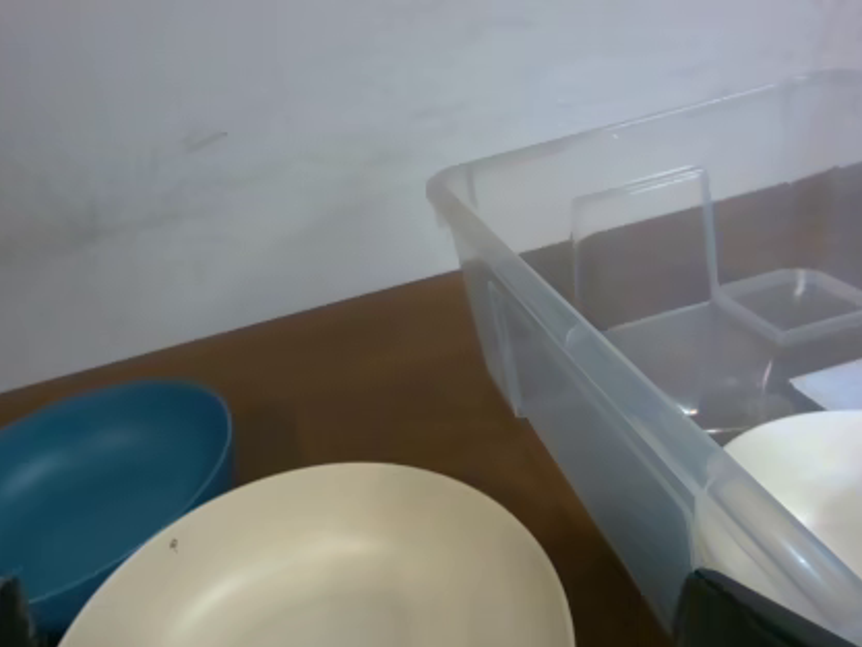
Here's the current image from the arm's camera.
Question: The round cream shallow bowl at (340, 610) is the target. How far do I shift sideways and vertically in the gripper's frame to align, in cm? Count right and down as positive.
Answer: (-1.0, 16.6)

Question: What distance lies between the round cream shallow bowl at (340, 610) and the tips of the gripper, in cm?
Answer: 23.3

